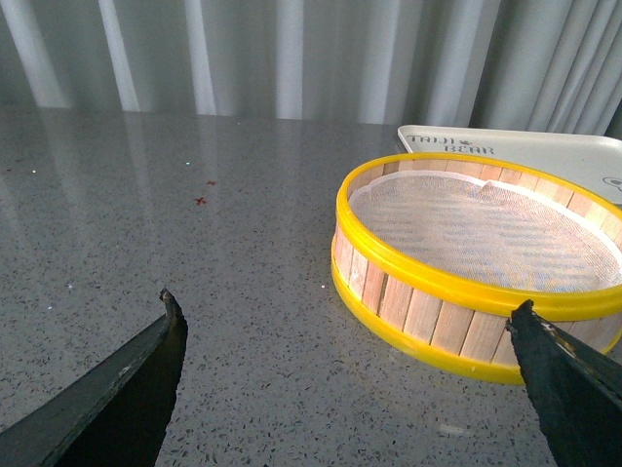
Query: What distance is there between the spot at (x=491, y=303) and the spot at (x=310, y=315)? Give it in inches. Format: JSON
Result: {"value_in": 4.7}
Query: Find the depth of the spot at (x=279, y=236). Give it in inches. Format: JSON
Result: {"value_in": 14.3}
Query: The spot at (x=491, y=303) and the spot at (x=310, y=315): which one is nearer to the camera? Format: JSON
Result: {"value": "spot at (x=491, y=303)"}
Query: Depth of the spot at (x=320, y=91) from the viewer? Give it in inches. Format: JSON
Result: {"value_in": 27.5}
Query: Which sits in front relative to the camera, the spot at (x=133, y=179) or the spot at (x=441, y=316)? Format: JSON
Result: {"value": "spot at (x=441, y=316)"}
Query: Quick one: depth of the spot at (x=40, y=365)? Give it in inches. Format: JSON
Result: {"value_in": 8.9}
